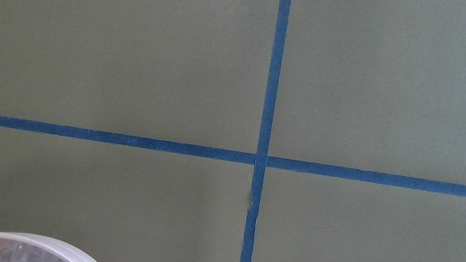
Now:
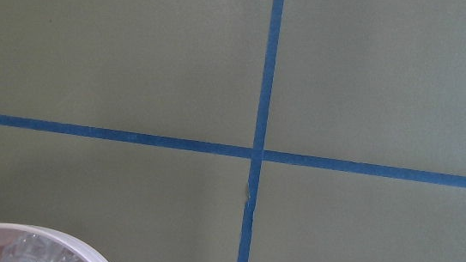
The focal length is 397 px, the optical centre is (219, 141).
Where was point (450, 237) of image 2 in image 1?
[458, 249]
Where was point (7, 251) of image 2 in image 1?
[2, 257]
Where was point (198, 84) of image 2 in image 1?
[201, 87]
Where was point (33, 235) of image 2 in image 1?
[28, 244]
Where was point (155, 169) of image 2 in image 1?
[156, 174]
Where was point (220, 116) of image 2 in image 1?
[223, 120]
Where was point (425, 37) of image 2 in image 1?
[437, 40]
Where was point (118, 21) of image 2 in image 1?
[119, 20]
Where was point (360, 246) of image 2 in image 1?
[366, 257]
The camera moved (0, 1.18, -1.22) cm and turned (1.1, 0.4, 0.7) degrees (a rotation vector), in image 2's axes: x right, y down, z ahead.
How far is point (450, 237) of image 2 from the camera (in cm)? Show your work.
Same point in image 1: (458, 249)
Lens distortion: small
Without the rotation = (458, 249) rotated by (-1.1, -0.4, -0.7) degrees = (457, 254)
Parallax in y = 254 - 237 = 17 px
Pixels from centre = 254 - 141 = 113 px
Depth = (focal length × move down - pixels from centre × move ahead) / parallax = (397 × 1.18 - 113 × (-1.22)) / 17 = (468.46 - (-137.86)) / 17 = 606.32 / 17 = 35.7 cm
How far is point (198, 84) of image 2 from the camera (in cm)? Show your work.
Same point in image 1: (201, 87)
Lens distortion: small
Without the rotation = (201, 87) rotated by (-1.1, -0.4, -0.7) degrees = (198, 95)
Parallax in y = 95 - 84 = 11 px
Pixels from centre = 95 - 141 = -46 px
Depth = (focal length × move down - pixels from centre × move ahead) / parallax = (397 × 1.18 - (-46) × (-1.22)) / 11 = (468.46 - 56.12) / 11 = 412.34 / 11 = 37.5 cm
